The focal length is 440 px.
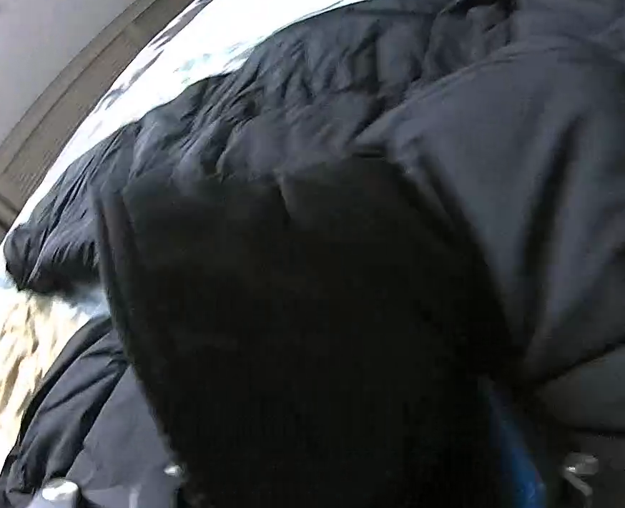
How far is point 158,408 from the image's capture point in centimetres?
7.3

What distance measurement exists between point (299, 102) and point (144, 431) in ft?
0.807

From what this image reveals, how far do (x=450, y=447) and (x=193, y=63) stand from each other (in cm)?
69.1

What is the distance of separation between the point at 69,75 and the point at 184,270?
157.5cm

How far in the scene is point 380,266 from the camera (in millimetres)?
105

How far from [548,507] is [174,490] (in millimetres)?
66

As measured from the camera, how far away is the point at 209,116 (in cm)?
36.4

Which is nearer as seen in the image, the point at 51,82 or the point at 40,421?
the point at 40,421

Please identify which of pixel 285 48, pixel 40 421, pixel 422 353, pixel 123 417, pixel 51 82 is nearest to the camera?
pixel 422 353

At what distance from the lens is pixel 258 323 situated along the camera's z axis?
8.3 cm

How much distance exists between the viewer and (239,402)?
0.254ft

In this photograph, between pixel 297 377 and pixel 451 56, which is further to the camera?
pixel 451 56

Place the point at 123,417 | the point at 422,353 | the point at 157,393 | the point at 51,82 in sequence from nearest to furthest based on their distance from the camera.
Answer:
the point at 157,393 < the point at 422,353 < the point at 123,417 < the point at 51,82

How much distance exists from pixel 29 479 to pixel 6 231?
48.96 inches

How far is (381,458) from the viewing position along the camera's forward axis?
83 mm

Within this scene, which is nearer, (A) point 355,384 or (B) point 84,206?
(A) point 355,384

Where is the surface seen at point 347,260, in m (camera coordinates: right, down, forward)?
(0.008, 0.002, 0.102)

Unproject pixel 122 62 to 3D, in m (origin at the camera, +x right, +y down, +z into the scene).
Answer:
(-0.736, -0.710, 1.437)

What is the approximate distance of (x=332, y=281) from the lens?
9.6 centimetres

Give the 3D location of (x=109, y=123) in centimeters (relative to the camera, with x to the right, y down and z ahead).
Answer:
(-35.7, -22.3, 68.3)

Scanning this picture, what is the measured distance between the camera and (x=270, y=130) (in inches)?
11.86

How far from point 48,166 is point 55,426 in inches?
52.05

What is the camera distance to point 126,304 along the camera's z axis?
0.075 m
